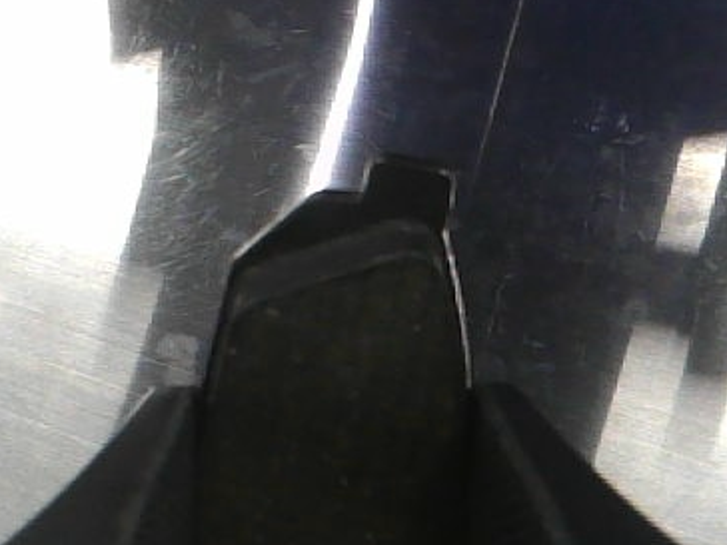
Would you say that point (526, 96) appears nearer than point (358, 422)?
No

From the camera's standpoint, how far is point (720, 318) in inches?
13.97

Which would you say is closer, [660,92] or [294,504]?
[294,504]

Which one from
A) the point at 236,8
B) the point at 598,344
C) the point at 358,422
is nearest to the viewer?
the point at 358,422

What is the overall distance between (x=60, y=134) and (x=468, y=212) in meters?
0.17

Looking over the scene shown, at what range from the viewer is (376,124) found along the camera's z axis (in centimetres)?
39.4

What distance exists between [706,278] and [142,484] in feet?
0.99

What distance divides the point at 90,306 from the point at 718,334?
0.757 ft

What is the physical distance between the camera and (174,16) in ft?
1.39

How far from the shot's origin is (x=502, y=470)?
11.0 cm

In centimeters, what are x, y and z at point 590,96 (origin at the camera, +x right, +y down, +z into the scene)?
(8.9, -6.9, 38.8)

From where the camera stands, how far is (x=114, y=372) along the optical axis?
0.37 metres

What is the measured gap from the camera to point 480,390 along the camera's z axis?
0.13 meters

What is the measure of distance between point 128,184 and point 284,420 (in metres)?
0.29

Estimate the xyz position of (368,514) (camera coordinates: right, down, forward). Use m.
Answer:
(0.001, 0.030, 0.127)

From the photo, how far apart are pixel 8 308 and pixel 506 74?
217 millimetres

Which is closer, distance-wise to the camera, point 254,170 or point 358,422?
point 358,422

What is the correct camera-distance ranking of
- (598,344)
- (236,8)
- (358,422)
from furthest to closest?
(236,8), (598,344), (358,422)

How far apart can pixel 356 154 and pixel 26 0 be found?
17.4 cm

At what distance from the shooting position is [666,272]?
14.26 inches

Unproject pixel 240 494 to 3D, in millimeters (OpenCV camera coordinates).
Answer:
(-16, 28, 126)

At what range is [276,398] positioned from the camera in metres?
0.12

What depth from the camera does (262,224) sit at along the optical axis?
0.38 meters
